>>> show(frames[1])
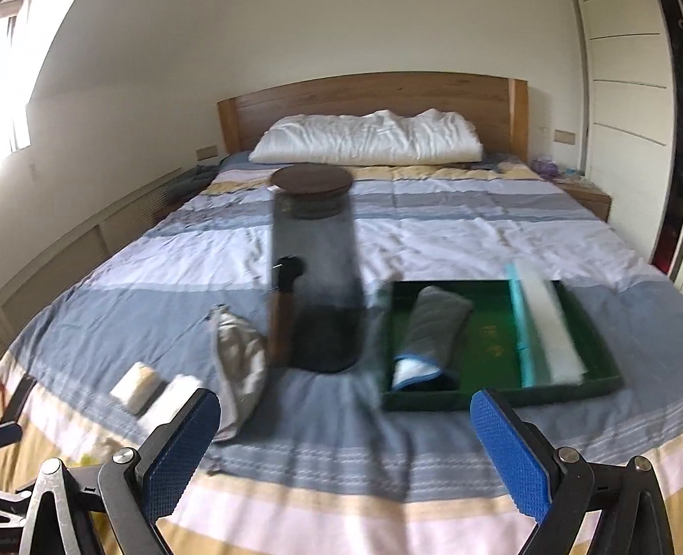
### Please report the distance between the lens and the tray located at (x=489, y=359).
14.3 in

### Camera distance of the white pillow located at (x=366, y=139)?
48.5 in

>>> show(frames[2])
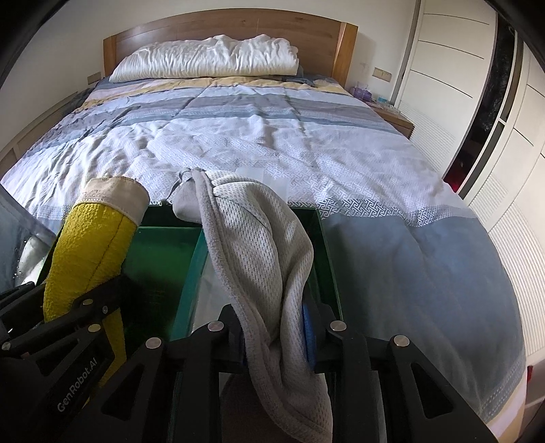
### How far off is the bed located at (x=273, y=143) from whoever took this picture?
12.9 in

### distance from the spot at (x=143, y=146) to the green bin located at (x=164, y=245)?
9.8 in

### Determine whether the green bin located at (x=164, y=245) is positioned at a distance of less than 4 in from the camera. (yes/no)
no

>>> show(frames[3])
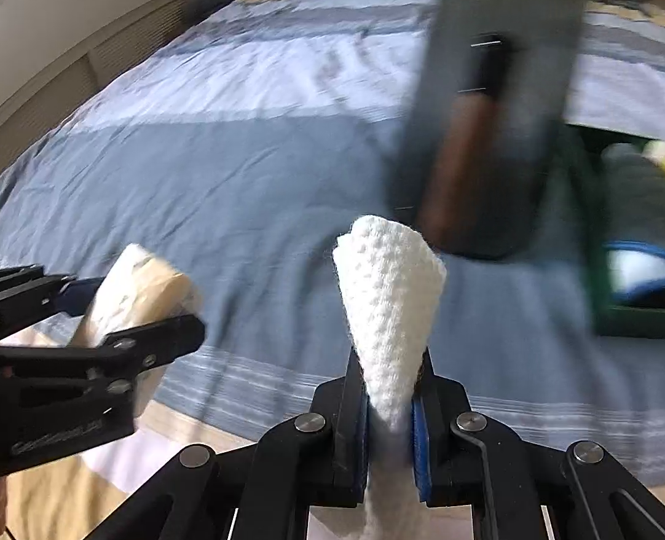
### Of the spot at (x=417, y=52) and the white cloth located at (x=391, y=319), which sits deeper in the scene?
the spot at (x=417, y=52)

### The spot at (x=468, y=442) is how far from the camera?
2.7 in

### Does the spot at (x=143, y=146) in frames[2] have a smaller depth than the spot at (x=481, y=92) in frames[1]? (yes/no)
yes

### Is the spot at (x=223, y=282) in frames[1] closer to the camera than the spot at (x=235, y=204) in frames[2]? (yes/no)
no

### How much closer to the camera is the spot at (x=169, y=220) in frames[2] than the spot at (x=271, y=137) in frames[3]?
8.3 in

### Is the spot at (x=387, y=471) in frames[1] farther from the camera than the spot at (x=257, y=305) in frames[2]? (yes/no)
yes

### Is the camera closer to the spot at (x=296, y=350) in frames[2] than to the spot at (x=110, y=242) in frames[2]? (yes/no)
yes

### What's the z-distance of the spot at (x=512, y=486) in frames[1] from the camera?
2.5 in

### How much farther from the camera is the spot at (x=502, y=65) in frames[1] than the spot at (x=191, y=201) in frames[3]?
35.7 in

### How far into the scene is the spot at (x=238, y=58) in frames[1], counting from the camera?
56.8 in

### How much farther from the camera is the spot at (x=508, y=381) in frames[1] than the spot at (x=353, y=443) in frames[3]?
10.0 in

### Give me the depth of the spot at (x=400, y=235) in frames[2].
8.7 in

